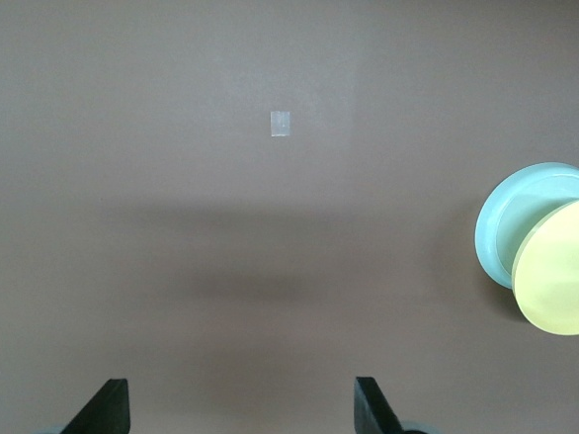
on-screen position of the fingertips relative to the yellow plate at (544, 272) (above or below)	Below.
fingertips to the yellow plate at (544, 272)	429 millimetres.
